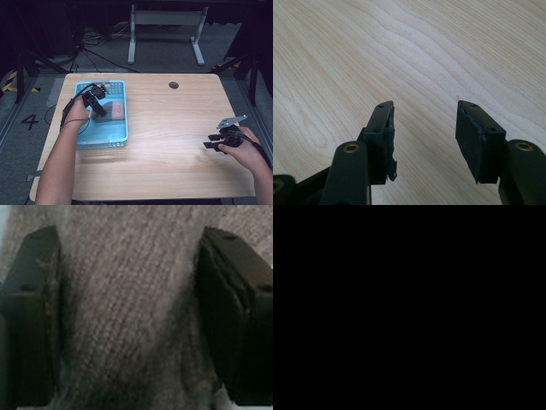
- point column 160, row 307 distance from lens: 9.6 centimetres
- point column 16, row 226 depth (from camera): 13.1 centimetres
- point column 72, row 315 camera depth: 9.4 centimetres
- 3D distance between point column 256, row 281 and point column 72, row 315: 4.1 centimetres
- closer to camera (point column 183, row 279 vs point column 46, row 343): point column 46, row 343
